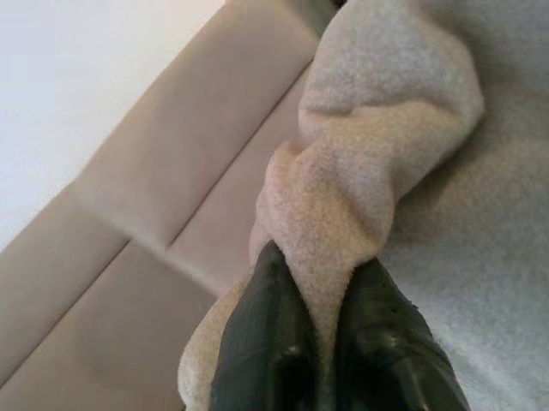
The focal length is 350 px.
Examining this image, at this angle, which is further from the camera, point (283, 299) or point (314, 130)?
point (314, 130)

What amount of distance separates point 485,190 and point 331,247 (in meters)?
0.041

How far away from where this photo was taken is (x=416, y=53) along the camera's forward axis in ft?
0.259

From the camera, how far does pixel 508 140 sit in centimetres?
8.2

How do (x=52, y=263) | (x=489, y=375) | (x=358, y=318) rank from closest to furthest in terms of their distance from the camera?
1. (x=358, y=318)
2. (x=489, y=375)
3. (x=52, y=263)

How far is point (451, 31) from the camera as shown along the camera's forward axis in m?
0.082

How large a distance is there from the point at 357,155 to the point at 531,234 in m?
0.042

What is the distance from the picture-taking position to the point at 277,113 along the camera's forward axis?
28.24 inches

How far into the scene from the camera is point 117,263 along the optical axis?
0.885 metres

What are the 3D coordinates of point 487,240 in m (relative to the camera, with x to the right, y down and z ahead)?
(0.048, 0.008, 0.079)

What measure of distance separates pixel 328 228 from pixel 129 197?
62.2 cm

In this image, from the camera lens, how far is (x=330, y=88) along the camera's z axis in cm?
9.1

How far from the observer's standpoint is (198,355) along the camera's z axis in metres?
0.087

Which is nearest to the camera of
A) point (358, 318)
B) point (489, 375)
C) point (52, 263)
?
point (358, 318)

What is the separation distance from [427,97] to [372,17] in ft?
0.081

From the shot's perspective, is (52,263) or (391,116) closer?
(391,116)

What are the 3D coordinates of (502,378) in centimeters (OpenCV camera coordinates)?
(5.3, 4.1, 8.3)

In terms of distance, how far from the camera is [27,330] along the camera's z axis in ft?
2.716

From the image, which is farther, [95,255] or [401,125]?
[95,255]

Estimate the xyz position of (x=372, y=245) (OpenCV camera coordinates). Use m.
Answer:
(0.019, 0.008, 0.071)

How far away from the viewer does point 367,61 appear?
0.279ft

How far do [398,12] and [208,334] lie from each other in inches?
3.53
